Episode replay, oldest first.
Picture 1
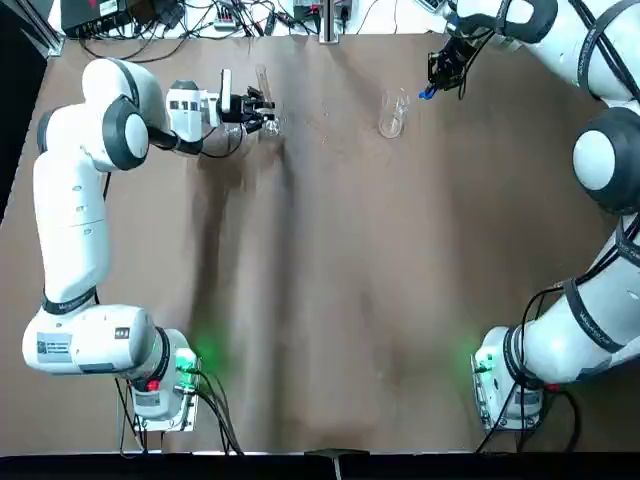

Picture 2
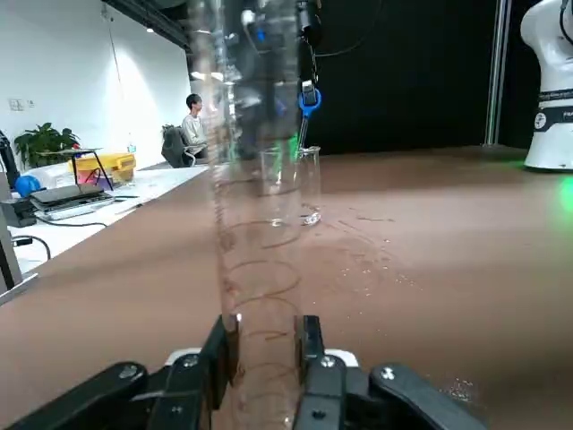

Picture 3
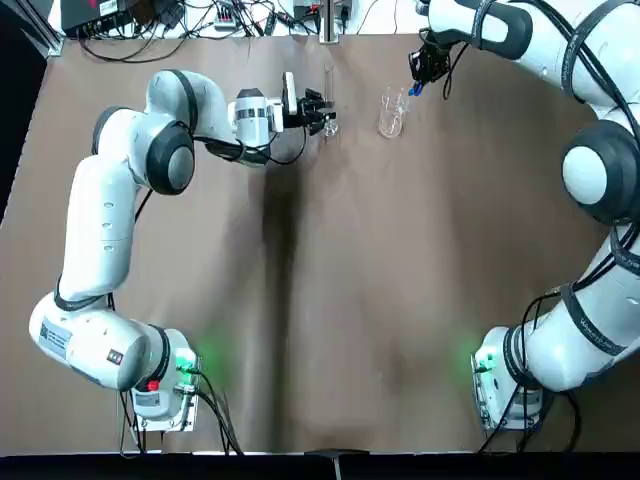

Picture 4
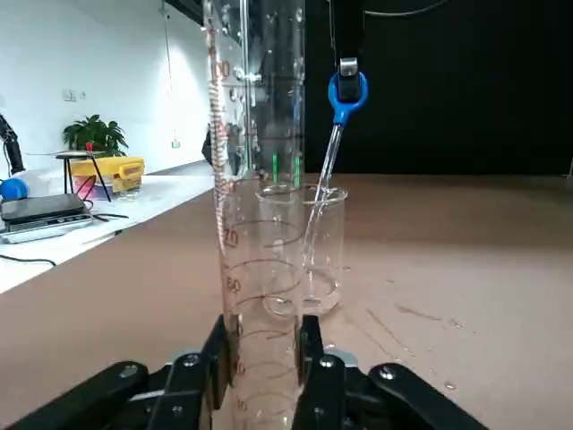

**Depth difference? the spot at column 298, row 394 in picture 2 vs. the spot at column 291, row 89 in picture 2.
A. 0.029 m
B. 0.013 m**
A. 0.029 m

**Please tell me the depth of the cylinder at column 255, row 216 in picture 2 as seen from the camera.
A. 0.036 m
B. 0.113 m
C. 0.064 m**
B. 0.113 m

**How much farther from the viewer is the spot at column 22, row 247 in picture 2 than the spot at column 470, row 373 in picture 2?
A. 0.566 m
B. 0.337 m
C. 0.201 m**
B. 0.337 m

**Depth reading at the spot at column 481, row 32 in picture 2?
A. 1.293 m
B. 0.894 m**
A. 1.293 m

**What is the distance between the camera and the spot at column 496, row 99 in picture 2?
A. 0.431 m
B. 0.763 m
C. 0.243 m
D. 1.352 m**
D. 1.352 m

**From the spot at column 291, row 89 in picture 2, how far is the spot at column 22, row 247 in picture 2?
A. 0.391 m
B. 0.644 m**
B. 0.644 m

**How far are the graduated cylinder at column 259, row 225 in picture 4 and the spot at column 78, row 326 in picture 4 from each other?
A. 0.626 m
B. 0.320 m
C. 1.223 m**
B. 0.320 m

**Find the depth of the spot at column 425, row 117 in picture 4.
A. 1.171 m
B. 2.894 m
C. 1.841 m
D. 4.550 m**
A. 1.171 m

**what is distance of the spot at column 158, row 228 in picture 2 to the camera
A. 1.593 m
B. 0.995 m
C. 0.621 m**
C. 0.621 m

